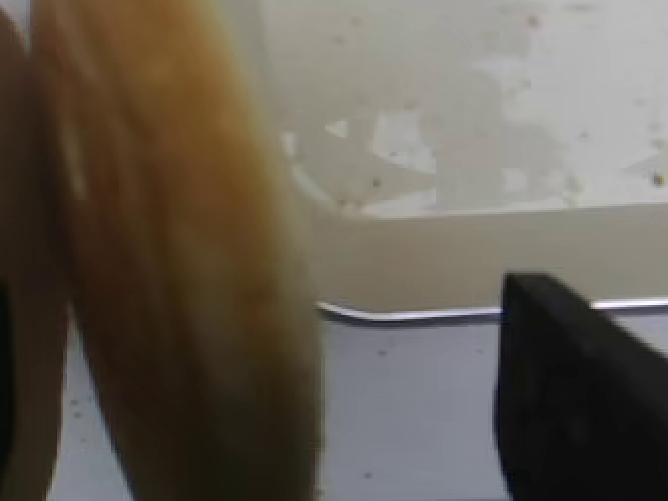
* **estimated depth of point x=161, y=147:** 104 mm
* **sensor-to-point x=385, y=466 distance:** 225 mm
* **sensor-to-point x=647, y=486 distance:** 86 mm
* **true distance point x=647, y=486 to point x=129, y=383:** 65 mm
* **point x=377, y=496 vs point x=159, y=181 farther:** point x=377, y=496
* **point x=536, y=137 range from camera:** 192 mm
* **point x=129, y=383 depth estimate:** 126 mm
